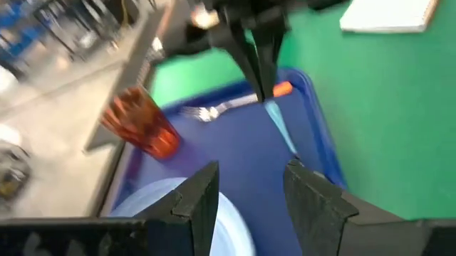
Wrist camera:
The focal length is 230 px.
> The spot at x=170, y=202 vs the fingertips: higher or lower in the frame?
Lower.
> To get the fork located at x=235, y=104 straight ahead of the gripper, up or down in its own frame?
Down.
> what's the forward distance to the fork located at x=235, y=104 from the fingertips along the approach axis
0.320 m.
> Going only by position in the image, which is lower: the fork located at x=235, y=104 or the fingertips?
The fingertips.
